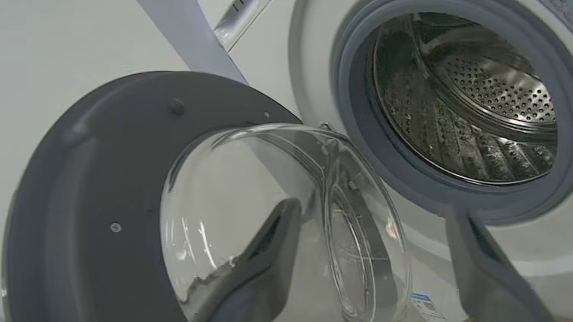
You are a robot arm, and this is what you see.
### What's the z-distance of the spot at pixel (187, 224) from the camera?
277 mm from the camera.

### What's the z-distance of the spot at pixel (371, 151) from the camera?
527 mm from the camera.

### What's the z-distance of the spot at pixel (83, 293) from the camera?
244 mm from the camera.

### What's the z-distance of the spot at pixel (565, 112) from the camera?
290 mm from the camera.

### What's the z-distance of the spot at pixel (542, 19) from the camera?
267 mm from the camera.

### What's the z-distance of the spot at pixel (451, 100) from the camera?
599 mm from the camera.

